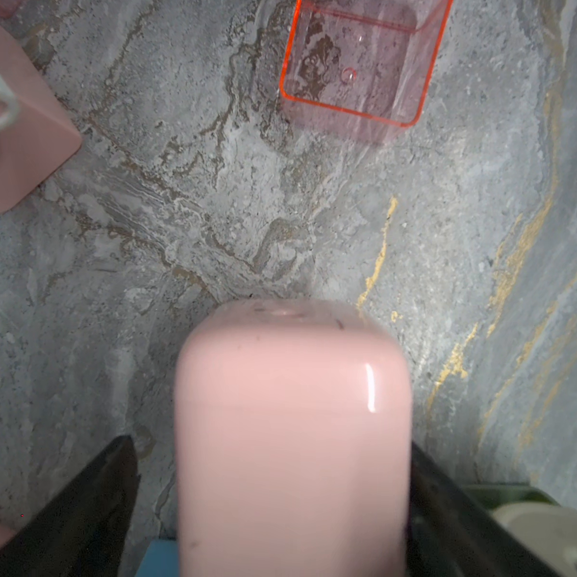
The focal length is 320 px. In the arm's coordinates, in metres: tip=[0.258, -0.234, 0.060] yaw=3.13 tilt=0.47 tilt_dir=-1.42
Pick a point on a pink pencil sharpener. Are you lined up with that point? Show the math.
Pink pencil sharpener: pixel (292, 429)
Where the gripper would land: (264, 455)
Offset right in the picture ~ 0.008 m
Offset up in the picture ~ 0.020 m
Picture right, in the arm's axes = (cos(yaw), sin(yaw)) = (cos(3.13), sin(3.13)) = (-1.000, 0.012)
Picture up, in the arm's axes = (-sin(yaw), cos(yaw)) = (-0.012, -1.000)
Move = offset right * picture right + offset up * picture up = 0.008 * (-1.000, 0.012) + 0.020 * (-0.012, -1.000) = (-0.008, -0.020) m
Goal = tip + move = (0.258, -0.234) + (-0.008, -0.020) = (0.250, -0.254) m
Length of the move = sqrt((-0.008)**2 + (-0.020)**2) = 0.022 m
Lined up (within 0.02 m)? 0.022 >= 0.02, so no
